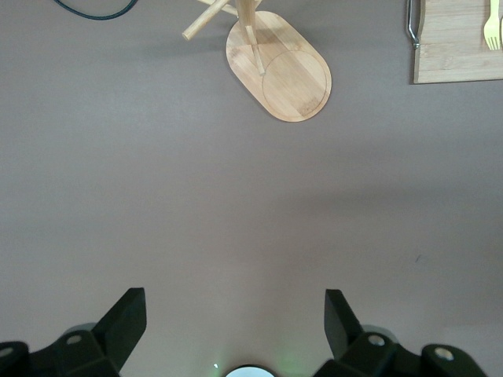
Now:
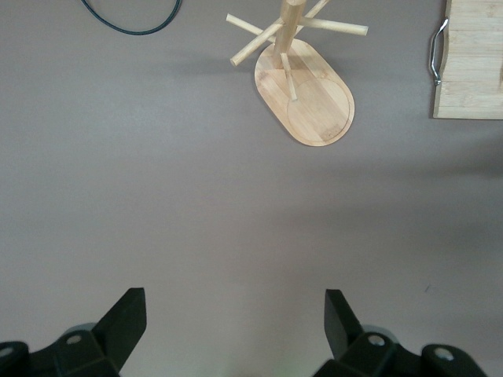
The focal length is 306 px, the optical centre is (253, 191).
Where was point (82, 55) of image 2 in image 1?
[48, 45]
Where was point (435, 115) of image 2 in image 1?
[416, 81]
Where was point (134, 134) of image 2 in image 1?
[111, 123]
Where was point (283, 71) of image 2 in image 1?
[251, 45]
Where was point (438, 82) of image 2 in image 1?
[416, 45]
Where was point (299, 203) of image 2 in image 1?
[283, 181]
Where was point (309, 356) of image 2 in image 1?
[304, 332]
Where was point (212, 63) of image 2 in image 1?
[182, 43]
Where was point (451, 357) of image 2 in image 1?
on the gripper
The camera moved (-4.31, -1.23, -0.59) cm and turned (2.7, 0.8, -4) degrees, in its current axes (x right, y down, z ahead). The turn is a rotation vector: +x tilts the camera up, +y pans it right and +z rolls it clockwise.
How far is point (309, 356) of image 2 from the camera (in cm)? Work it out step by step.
Match in image 1: (304, 332)
Lens distortion: small
Corrected for the turn = (304, 332) rotated by (-2.7, -0.8, 4) degrees = (290, 353)
Disparity in x = 290 − 309 = -19 px
Pixels from centre = 290 − 253 = 37 px
Depth = (focal length × move right − pixels from centre × move ahead) / disparity = (306 × (-4.31) − 37 × (-0.59)) / (-19) = (-1318.86 − (-21.83)) / (-19) = -1297.03 / (-19) = 68.3 cm
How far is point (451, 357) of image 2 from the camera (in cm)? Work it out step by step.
Match in image 1: it moves with the camera, so can't triangulate
Estimated depth ≈ 9.3 cm
